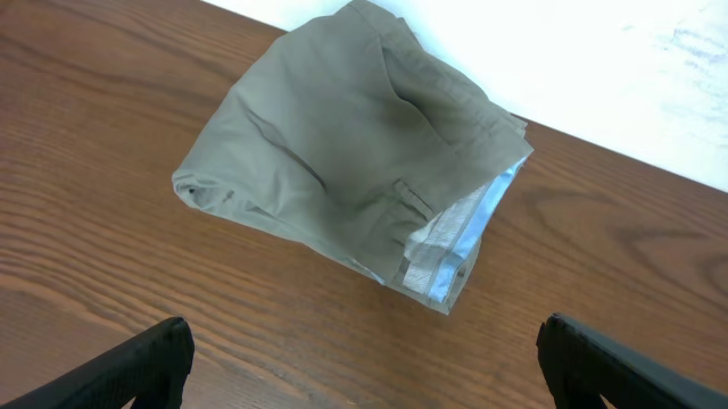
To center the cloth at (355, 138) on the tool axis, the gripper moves 1.1 cm left and 2.7 cm down.
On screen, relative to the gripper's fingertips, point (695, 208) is higher.
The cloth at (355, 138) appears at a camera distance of 35.6 cm.
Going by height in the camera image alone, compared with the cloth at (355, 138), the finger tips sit lower.
